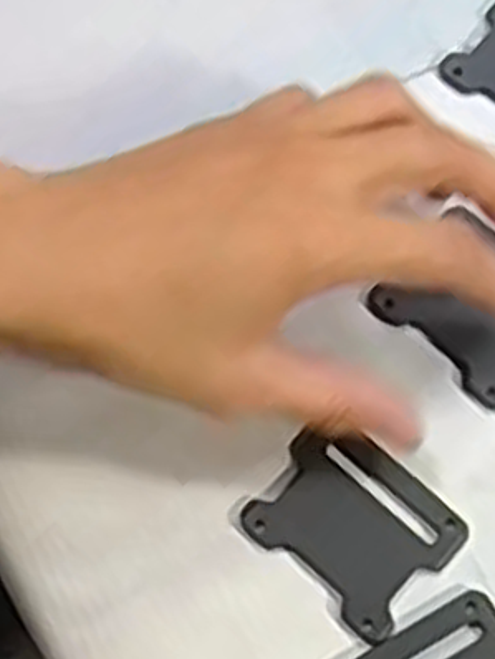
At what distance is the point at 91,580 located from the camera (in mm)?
313

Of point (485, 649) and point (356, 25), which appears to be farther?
point (356, 25)

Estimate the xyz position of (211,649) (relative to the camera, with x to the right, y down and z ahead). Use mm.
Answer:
(-10, 87, 309)

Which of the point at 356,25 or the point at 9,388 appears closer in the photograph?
the point at 9,388

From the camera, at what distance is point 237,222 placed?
267 millimetres

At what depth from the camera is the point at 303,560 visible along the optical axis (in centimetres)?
31.9

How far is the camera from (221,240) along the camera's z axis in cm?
26.5

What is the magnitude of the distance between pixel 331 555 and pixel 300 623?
2.1 cm

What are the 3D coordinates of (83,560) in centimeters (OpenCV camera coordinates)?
(-4.6, 6.5, 31.5)

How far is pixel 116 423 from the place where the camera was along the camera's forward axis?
12.83 inches

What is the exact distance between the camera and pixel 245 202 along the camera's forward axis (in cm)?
27.0

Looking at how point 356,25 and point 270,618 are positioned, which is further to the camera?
point 356,25

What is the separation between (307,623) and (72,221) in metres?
0.13

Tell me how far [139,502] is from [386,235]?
0.10 m

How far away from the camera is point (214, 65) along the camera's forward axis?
0.36m

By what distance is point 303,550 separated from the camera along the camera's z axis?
320 mm

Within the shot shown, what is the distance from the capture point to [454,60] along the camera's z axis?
364mm

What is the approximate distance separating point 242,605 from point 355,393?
68mm

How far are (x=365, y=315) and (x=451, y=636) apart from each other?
0.09 metres

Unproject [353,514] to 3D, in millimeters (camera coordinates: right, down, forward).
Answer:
(30, 52, 323)

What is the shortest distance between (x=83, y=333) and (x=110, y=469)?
0.07m
